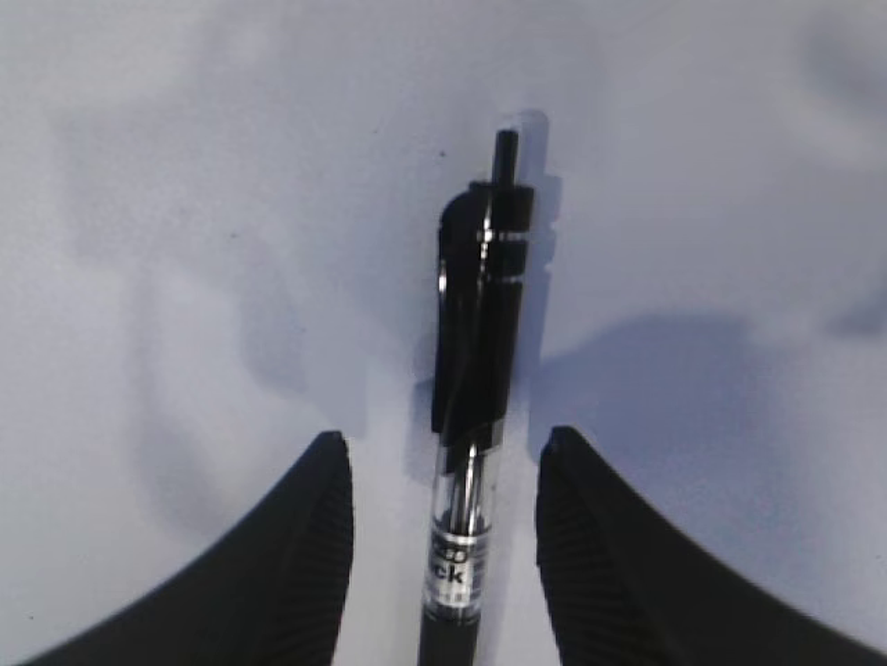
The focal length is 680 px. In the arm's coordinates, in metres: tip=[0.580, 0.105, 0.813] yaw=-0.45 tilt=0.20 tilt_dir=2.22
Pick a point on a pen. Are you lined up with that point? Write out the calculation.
Pen: at (485, 222)
Spot straight below the gripper: (441, 441)
Error right in the image ≈ 0.006 m
Error up in the image ≈ 0.040 m
Image right, in the arm's axes = (cos(yaw), sin(yaw)) = (cos(-0.45), sin(-0.45)) = (0.900, -0.435)
Image up, in the arm's axes = (-sin(yaw), cos(yaw)) = (0.435, 0.900)
Move = error right × image right + error up × image up = 0.006 × (0.900, -0.435) + 0.040 × (0.435, 0.900) = (0.023, 0.033) m
New position = tip + move = (0.580, 0.105) + (0.023, 0.033) = (0.603, 0.138) m
Length of the move = √(0.023² + 0.033²) = 0.040 m
Lined up (within 0.02 m)? 0.040 ≥ 0.02, so no
